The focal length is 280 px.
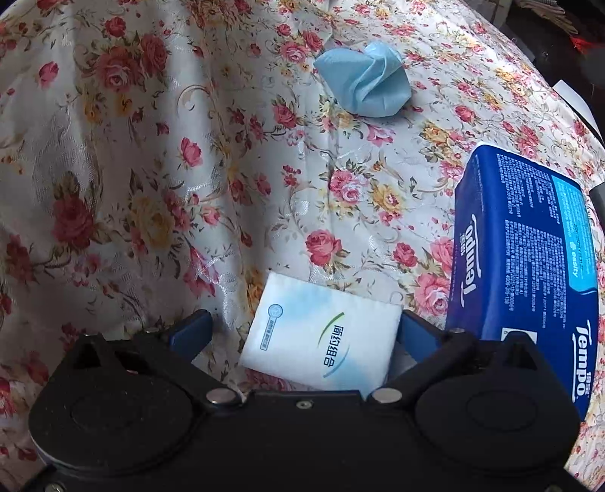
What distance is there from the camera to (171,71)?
0.129 meters

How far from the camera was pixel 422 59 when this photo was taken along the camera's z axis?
26.8cm

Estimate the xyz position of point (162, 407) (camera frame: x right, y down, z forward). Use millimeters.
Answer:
(-32, 36, 51)

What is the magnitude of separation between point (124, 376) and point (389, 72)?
0.256 m

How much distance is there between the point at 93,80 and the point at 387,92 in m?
0.213

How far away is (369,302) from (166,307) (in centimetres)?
10.6

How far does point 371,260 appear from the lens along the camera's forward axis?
0.177m

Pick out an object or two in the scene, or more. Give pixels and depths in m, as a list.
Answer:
- dark blue Tempo tissue pack (525,265): 0.106 m
- white tissue packet (321,336): 0.131 m
- floral cloth (188,170): 0.140 m
- crumpled light blue cloth (365,85): 0.198 m

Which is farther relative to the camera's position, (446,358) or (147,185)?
(147,185)

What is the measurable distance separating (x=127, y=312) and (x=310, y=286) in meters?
0.092

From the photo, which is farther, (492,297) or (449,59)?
(449,59)

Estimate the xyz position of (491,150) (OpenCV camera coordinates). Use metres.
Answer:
(0.113, -0.059, 0.138)

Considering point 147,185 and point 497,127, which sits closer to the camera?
point 147,185

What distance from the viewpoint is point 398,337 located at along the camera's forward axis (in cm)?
13.7

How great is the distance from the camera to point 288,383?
0.144m

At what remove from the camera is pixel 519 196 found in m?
0.122

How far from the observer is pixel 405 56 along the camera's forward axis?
0.270 metres

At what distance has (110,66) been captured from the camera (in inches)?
3.81
